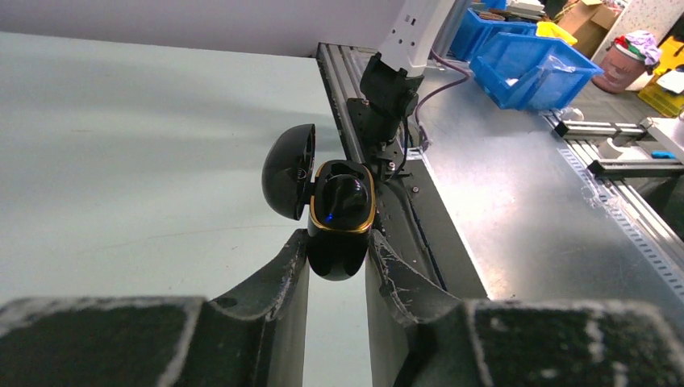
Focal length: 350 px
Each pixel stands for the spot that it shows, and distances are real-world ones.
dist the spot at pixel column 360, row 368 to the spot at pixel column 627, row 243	54 centimeters.
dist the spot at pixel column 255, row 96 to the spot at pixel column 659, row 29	340 centimeters.
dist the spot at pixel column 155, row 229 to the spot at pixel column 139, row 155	13 centimeters.
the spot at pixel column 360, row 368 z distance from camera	38 centimeters.
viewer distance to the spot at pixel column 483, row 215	56 centimeters.
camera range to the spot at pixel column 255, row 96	63 centimeters.
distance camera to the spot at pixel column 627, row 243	60 centimeters.
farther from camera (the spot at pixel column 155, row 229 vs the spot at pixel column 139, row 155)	The spot at pixel column 139, row 155.
